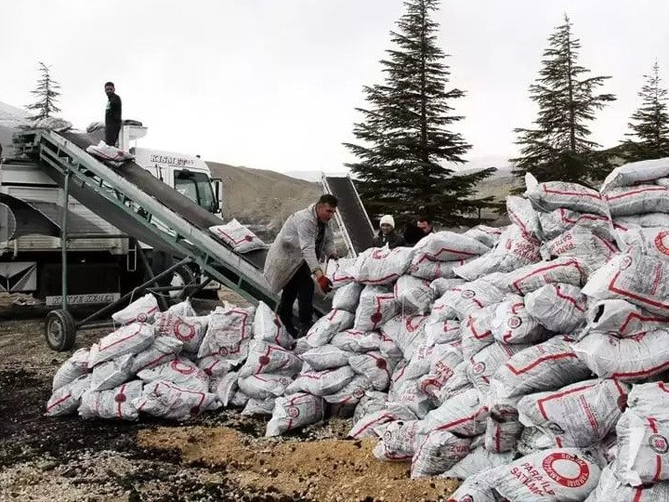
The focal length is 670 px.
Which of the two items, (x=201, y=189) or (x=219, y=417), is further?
(x=201, y=189)

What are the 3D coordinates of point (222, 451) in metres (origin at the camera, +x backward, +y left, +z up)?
(-4.39, 0.73, -1.30)

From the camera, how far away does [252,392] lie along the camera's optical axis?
536cm

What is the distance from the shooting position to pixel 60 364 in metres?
7.27

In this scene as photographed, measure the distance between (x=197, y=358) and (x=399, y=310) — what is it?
6.08ft

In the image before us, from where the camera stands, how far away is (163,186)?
812 cm

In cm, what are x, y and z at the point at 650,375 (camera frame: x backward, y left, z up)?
(-303, -145, -57)

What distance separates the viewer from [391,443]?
3.77m

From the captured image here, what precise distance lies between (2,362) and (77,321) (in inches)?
93.4

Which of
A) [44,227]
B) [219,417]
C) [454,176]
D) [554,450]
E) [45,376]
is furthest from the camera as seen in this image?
[454,176]

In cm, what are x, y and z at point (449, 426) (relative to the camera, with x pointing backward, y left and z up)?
(-355, -61, -93)

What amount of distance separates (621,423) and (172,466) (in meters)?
2.64

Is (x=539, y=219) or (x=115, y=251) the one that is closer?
(x=539, y=219)

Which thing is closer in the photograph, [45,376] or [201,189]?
[45,376]

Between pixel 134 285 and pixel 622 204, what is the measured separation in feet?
25.9

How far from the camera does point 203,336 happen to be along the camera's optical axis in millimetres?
5842

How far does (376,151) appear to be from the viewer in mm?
23156

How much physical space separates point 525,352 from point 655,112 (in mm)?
30087

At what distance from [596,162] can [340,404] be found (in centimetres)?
2247

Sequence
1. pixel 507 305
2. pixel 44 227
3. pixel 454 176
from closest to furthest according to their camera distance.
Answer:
pixel 507 305
pixel 44 227
pixel 454 176

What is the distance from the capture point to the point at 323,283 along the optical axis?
565 centimetres

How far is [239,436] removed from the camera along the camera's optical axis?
4.72 m

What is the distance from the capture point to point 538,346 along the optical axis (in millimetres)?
3402
